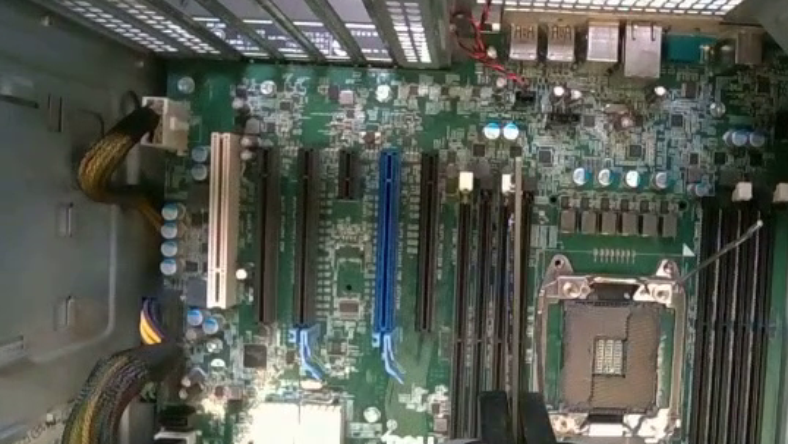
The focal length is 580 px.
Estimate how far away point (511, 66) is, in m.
0.291
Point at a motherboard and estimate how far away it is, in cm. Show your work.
Location: (366, 222)
Endpoints: (164, 295), (785, 263)
Apparent span = √((785 − 164)² + (295 − 263)²) = 622 px
Real span ≈ 31.6 cm
Distance = focal length × real span / apparent span = 580 × 31.6 / 622 = 29.5 cm
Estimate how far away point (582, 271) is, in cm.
29.6
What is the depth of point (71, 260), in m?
0.236
